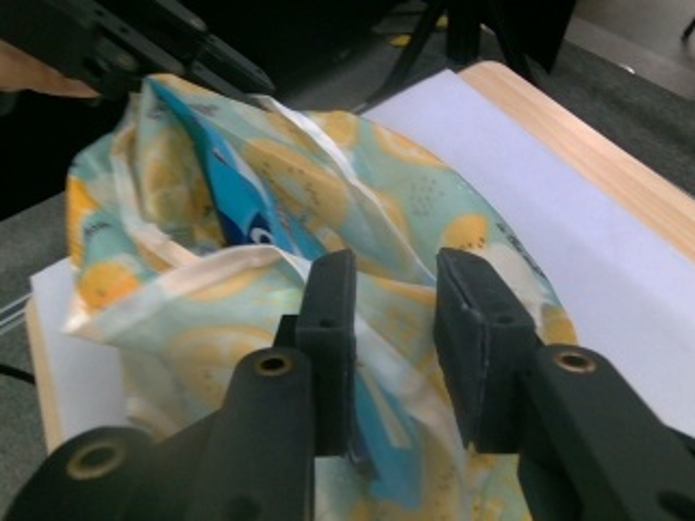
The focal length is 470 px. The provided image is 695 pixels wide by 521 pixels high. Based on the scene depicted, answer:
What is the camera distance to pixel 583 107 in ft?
4.565

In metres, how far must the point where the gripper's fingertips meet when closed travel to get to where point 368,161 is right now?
0.101

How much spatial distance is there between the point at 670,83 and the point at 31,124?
1.790m

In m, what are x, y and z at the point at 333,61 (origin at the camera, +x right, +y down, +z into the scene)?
(-0.049, -0.696, 1.649)

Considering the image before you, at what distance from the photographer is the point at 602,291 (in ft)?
1.225

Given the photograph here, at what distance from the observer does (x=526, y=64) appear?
54.23 inches

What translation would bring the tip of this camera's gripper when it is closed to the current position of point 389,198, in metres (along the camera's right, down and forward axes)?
(0.007, -0.032, 0.083)

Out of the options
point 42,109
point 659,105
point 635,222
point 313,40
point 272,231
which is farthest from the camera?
point 313,40

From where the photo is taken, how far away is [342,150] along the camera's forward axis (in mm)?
202

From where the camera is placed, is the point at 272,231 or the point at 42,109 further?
the point at 42,109

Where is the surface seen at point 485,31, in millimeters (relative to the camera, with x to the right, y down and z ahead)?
(480, -798, 1626)

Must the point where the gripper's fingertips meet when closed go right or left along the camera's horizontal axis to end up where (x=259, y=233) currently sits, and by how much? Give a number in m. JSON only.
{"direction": "left", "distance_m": 0.045}

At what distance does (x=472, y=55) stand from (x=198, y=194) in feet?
5.073

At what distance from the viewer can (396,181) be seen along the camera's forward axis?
0.195 metres

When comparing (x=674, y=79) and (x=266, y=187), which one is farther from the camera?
(x=674, y=79)

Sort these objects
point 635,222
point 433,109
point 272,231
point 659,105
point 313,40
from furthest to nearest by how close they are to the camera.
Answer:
point 313,40 > point 659,105 > point 433,109 > point 635,222 > point 272,231

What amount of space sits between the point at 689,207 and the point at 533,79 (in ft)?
3.653

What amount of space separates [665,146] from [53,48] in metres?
1.479

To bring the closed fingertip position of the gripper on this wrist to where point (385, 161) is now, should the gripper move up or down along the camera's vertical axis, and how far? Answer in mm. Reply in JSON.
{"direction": "up", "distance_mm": 48}

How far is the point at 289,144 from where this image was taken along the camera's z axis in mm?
191

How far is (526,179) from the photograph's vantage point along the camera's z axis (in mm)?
445

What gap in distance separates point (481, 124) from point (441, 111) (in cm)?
4.7

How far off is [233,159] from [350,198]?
0.048m

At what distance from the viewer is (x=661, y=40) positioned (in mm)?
1503

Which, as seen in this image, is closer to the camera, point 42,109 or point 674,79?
point 42,109

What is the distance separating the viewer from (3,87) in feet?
0.699

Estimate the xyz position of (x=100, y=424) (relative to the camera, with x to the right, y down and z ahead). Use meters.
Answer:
(-0.197, 0.131, 0.380)
